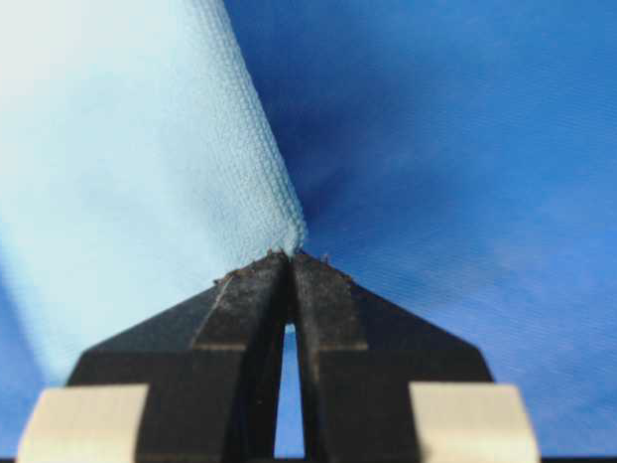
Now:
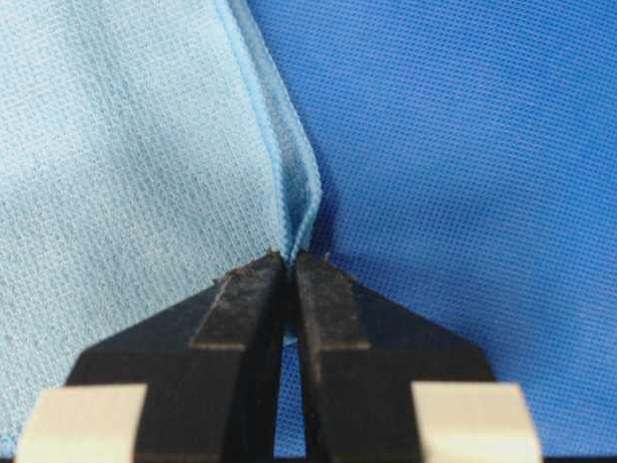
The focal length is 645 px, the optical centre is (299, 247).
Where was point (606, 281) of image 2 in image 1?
out of view
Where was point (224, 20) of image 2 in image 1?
out of view
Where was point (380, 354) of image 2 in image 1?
on the gripper
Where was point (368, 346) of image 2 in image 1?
on the gripper
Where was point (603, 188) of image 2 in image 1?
out of view
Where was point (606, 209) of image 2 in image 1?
out of view
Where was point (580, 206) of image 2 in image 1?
out of view
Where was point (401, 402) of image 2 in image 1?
on the gripper
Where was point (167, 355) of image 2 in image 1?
on the gripper
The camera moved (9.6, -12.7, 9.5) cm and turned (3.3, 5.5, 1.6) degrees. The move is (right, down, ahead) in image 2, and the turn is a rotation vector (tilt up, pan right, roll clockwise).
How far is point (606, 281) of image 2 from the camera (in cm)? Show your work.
Match in image 1: out of view, so can't triangulate
Depth ≈ 16.5 cm
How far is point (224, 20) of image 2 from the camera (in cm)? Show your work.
Match in image 1: out of view, so can't triangulate
Depth ≈ 17.3 cm
